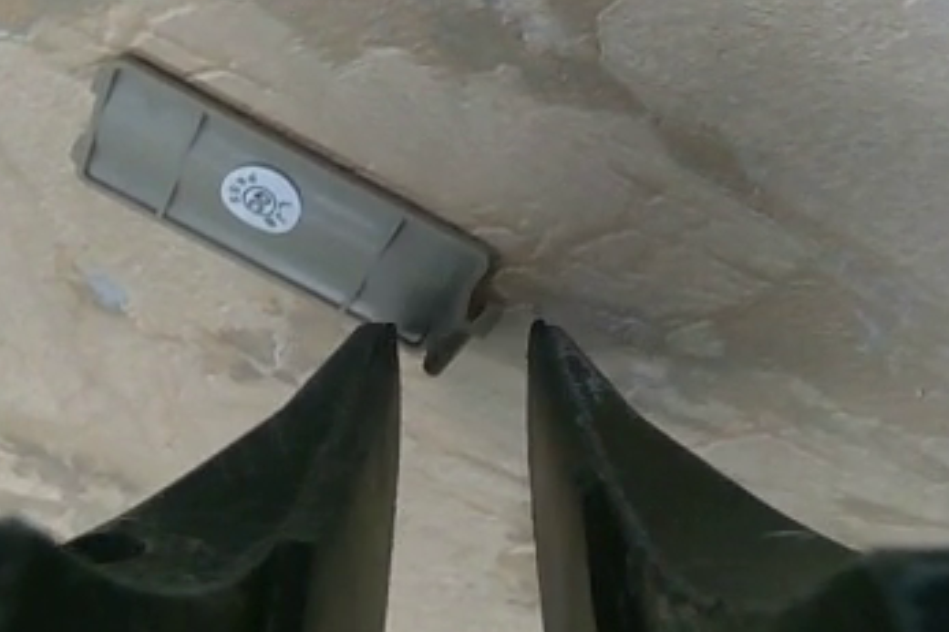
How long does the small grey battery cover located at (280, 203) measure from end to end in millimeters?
61 millimetres

